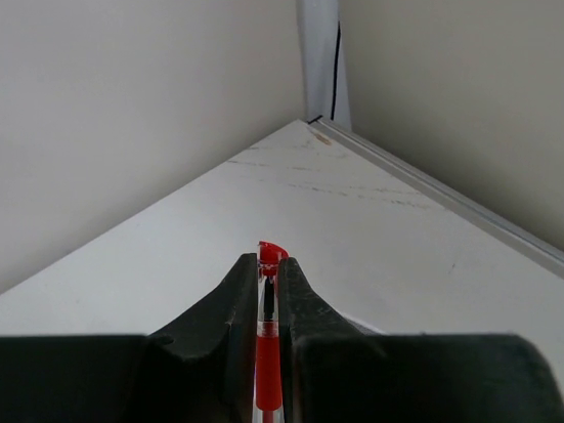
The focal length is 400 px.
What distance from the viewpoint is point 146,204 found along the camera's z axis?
49.1 cm

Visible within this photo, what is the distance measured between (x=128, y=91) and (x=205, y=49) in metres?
0.10

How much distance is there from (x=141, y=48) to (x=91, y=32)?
0.161ft

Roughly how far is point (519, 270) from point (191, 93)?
1.306ft

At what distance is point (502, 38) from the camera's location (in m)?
0.37

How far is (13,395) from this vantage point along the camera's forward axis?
3.1 centimetres

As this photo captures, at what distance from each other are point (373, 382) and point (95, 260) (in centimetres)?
44.7

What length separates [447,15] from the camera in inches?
15.70

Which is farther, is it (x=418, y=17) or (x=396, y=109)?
(x=396, y=109)

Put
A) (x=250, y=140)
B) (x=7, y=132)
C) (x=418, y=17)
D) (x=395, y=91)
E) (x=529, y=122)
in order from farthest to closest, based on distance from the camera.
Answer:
(x=250, y=140) > (x=395, y=91) > (x=418, y=17) > (x=529, y=122) > (x=7, y=132)

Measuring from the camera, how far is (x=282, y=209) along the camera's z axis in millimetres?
465

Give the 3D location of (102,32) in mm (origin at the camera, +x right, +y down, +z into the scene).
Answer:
(-162, -162, 364)

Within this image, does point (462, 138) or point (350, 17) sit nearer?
point (462, 138)

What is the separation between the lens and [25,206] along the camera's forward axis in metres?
0.39

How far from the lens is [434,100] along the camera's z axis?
1.552 ft

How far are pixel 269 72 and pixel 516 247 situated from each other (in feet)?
1.18

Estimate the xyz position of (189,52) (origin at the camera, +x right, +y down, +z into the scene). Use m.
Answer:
(-0.099, -0.170, 0.433)

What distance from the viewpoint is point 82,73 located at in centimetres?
37.0

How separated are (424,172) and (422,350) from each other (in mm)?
509

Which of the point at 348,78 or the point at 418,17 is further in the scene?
the point at 348,78

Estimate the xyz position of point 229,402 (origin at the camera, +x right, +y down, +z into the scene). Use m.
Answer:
(-0.009, 0.031, 0.065)

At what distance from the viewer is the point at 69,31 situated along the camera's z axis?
34.5 cm

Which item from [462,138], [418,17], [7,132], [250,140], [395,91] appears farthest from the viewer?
[250,140]
